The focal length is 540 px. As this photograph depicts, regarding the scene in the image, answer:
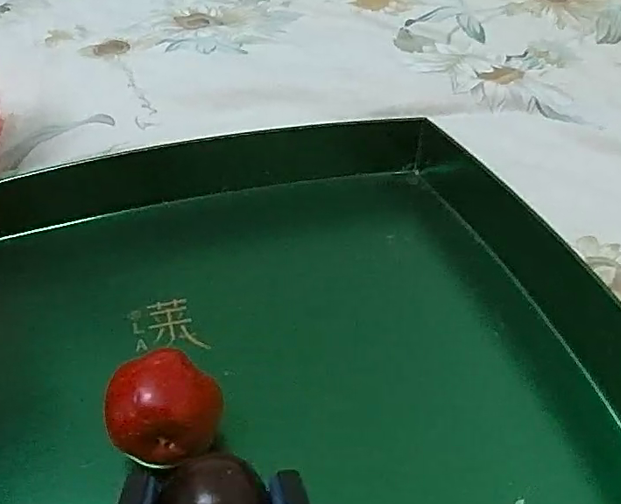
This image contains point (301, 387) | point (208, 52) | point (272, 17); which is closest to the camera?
point (301, 387)

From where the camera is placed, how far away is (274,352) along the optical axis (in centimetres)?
18.5

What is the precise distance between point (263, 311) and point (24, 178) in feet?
0.433

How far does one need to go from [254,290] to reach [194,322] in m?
0.029

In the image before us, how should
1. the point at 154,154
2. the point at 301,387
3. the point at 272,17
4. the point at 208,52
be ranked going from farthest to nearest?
the point at 272,17
the point at 208,52
the point at 154,154
the point at 301,387

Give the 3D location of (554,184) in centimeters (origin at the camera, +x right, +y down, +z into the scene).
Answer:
(13.6, -4.2, 27.7)

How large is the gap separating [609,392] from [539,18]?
42.3 centimetres

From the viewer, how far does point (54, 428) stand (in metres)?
0.152

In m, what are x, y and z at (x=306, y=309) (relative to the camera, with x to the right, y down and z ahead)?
(-0.002, 0.021, 0.202)

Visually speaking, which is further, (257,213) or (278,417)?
(257,213)

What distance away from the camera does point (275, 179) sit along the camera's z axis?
27.1 cm

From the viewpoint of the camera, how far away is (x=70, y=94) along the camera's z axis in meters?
0.357

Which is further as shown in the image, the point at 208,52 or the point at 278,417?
the point at 208,52

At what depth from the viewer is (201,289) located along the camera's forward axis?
20.9 cm

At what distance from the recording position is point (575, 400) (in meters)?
0.174

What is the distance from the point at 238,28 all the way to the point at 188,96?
168 millimetres

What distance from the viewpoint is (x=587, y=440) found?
0.160m

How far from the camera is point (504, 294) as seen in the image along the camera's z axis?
0.710ft

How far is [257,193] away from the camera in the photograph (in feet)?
0.868

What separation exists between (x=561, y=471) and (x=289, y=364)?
0.099 m

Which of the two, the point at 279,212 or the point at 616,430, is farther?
the point at 279,212

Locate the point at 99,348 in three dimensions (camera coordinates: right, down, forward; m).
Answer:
(-0.075, 0.034, 0.181)

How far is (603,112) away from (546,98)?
4.7cm
